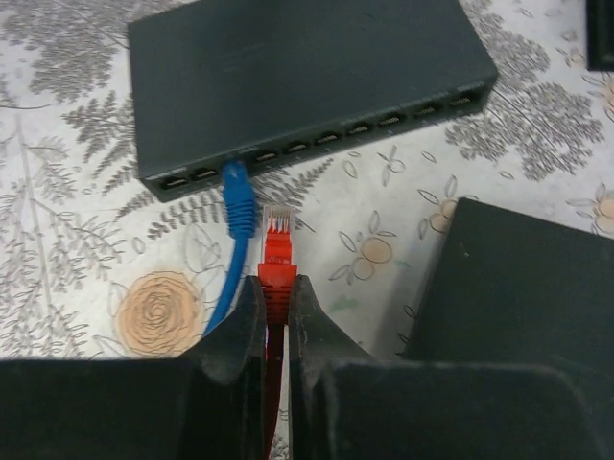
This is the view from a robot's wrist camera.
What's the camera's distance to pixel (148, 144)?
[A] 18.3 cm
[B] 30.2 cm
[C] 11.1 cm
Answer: A
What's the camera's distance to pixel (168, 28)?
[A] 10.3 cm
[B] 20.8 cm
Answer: B
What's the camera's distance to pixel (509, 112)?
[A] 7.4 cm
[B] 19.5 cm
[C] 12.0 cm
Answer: B
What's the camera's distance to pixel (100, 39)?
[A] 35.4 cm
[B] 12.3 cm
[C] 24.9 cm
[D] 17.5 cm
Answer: C
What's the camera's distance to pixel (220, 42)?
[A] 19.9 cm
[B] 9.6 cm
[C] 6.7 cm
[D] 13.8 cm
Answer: A
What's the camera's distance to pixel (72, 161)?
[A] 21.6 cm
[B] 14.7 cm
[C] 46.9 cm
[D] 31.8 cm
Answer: A
